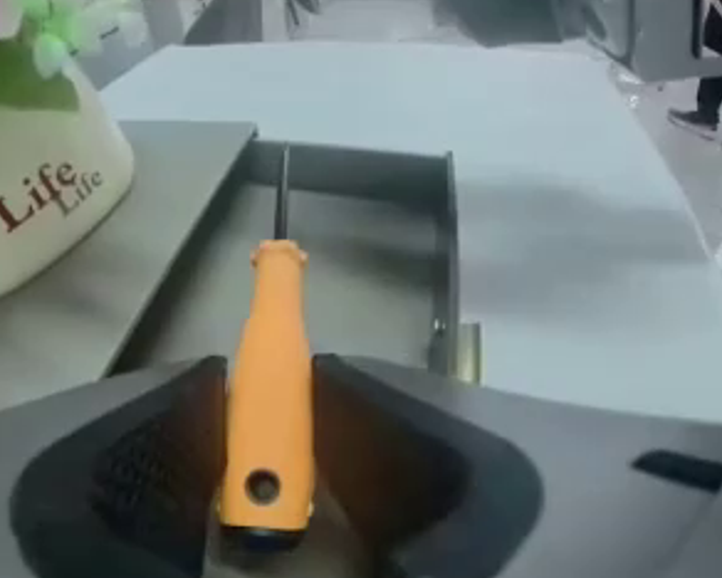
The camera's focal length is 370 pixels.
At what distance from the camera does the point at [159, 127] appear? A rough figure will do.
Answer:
The camera is separated from the point at [159, 127] by 8 inches.
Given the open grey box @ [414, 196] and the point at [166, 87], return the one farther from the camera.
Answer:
Checking the open grey box @ [414, 196] against the point at [166, 87], the farther from the camera turns out to be the point at [166, 87].
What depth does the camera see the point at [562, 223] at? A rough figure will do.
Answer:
The point at [562, 223] lies at roughly 9 inches from the camera.
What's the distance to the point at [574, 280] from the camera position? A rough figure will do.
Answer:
The point at [574, 280] has a depth from the camera of 8 inches.
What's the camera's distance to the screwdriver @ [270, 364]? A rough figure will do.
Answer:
The screwdriver @ [270, 364] appears at a camera distance of 5 inches.
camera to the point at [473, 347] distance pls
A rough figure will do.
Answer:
In this image, the depth of the point at [473, 347] is roughly 6 inches.
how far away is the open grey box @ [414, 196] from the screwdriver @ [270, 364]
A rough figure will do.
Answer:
The segment joining the screwdriver @ [270, 364] and the open grey box @ [414, 196] has a length of 6 inches.
